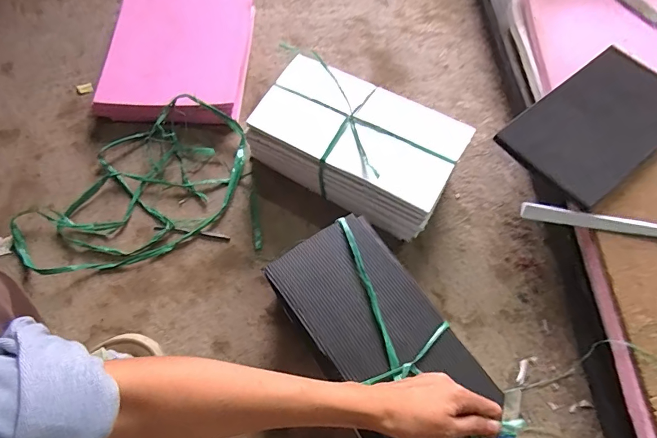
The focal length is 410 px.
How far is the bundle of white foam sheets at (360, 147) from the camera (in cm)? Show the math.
Edges: (264, 93), (445, 188)
Physical size ~ 30.8 cm
Apparent size = sqrt((445 - 264)**2 + (188 - 93)**2) = 204 px
Depth = focal length * physical size / apparent size = 410 * 30.8 / 204 = 61.9 cm
